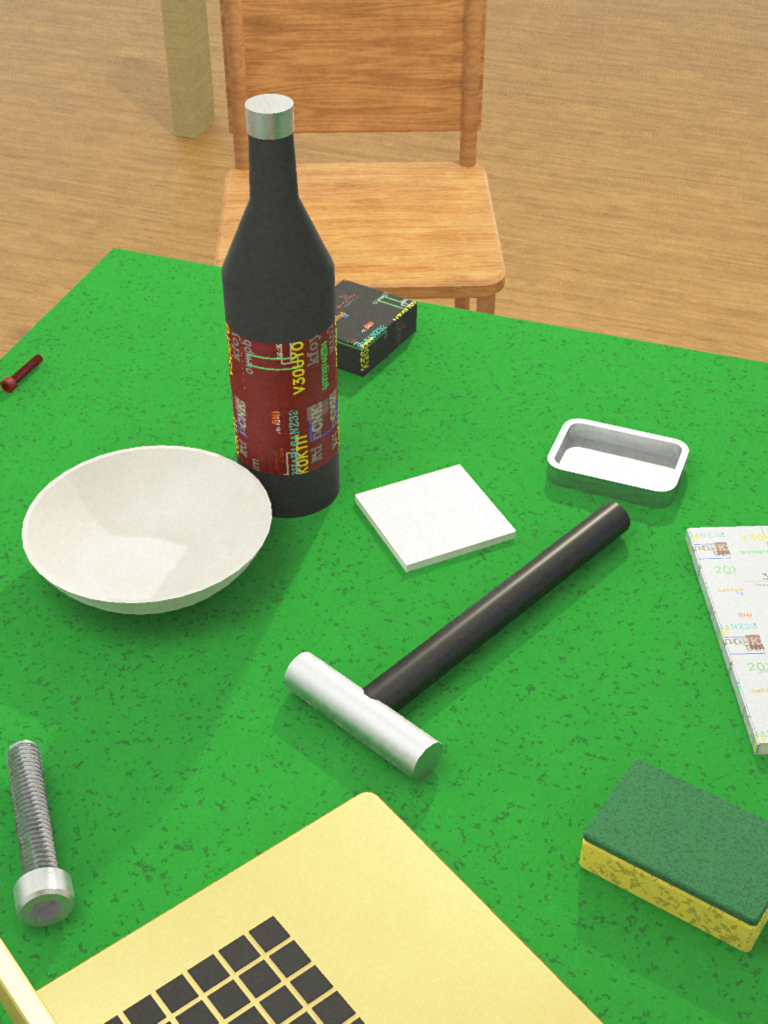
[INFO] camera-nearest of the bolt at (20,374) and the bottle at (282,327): The bottle.
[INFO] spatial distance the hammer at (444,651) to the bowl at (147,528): 0.255 m.
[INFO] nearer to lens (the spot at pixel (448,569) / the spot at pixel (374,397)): The spot at pixel (448,569).
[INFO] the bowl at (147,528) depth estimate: 1.021 m.
